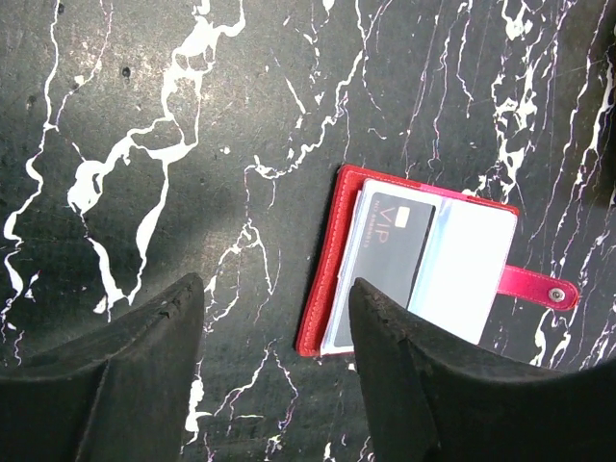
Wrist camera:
Of the surface at (611,158) and the surface at (260,440), which one is farther from the camera? Answer in a sentence.
The surface at (611,158) is farther.
How far into the scene is the surface at (514,64), counting from the camera? Tell me briefly.
Roughly 26.4 centimeters from the viewpoint.
need distance the surface at (514,64) to the surface at (206,99)
Tell me briefly.
roughly 20.0 centimeters
What's the depth of the surface at (382,124) in this frame? Tell me briefly.
Around 22.0 centimeters.
